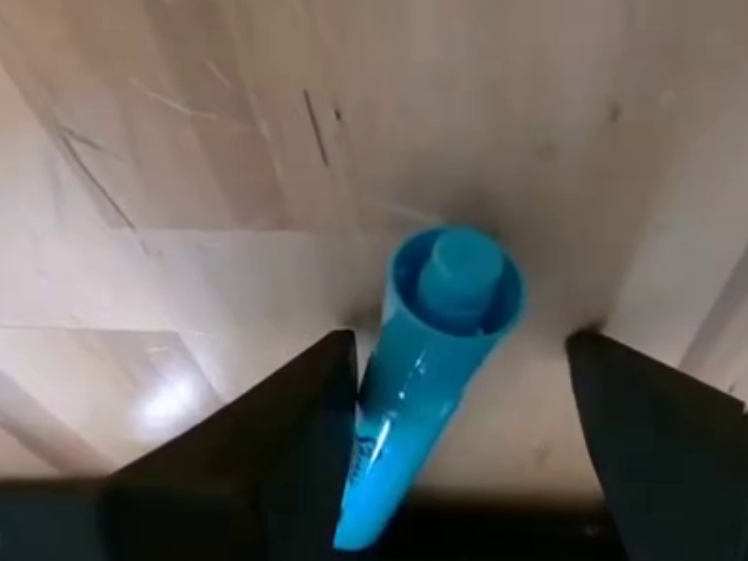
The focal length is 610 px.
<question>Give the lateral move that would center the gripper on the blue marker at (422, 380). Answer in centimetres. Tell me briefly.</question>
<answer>Close to 0.9 cm left.</answer>
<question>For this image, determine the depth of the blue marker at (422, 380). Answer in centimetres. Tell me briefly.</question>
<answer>Maybe 8.7 cm.</answer>
